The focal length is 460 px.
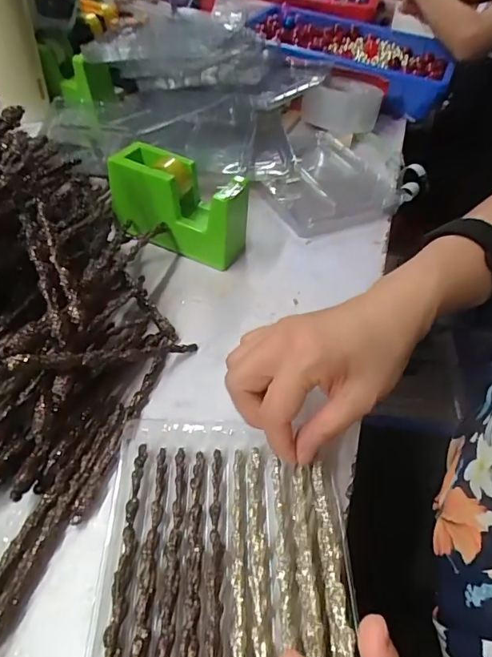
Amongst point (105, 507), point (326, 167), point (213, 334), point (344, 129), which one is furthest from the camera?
point (344, 129)

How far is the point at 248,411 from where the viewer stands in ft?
0.955

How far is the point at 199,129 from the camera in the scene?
60.3 cm

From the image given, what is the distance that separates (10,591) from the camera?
0.810 ft

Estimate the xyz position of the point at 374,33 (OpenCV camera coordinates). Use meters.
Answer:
(0.230, -0.523, 0.833)

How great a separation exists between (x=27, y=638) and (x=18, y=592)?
24mm

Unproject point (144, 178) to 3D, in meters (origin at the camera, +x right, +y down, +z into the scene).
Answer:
(-0.092, -0.135, 0.426)

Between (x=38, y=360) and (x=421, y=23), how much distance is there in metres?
1.097

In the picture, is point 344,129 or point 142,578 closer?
point 142,578

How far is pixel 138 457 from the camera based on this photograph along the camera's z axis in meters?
0.305

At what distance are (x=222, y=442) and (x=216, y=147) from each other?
445 mm

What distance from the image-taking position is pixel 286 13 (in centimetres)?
85.8

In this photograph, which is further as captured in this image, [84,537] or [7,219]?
[7,219]

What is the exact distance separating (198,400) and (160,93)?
0.454 m

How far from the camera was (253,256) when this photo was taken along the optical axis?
1.541ft

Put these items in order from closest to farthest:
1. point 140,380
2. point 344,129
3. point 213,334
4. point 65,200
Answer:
point 140,380 → point 213,334 → point 65,200 → point 344,129

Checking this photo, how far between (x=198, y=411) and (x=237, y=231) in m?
0.197

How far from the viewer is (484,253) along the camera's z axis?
1.050ft

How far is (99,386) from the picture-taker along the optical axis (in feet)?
1.121

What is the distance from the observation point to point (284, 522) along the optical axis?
278mm

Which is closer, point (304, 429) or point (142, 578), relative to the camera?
point (142, 578)

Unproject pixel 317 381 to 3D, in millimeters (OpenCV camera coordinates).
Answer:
(42, 32, 270)

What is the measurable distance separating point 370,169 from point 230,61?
0.223 metres
